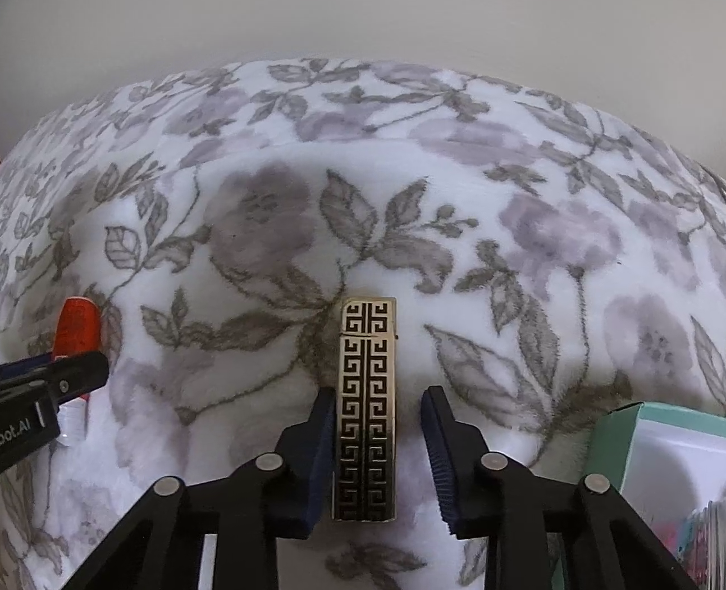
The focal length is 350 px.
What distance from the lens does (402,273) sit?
148mm

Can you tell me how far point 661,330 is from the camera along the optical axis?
124 mm

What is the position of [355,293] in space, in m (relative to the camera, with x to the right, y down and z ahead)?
(-0.003, -0.001, 0.146)

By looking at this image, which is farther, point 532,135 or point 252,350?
point 532,135

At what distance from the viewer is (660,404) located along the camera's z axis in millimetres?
82

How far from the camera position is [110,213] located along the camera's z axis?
7.47 inches

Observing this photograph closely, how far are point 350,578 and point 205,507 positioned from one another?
0.07 metres

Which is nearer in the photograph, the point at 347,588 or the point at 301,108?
the point at 347,588

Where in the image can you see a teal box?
[670, 450]

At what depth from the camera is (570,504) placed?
60 millimetres

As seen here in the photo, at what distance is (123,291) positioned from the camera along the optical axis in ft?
0.52

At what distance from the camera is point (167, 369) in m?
0.14

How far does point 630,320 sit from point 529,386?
0.07 metres

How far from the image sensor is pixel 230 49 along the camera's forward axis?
281mm

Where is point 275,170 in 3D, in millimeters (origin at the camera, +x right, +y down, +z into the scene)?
(-50, -71, 184)

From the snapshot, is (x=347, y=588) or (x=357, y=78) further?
(x=357, y=78)

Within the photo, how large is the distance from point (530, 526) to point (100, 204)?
30.0cm

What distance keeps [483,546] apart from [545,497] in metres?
0.05
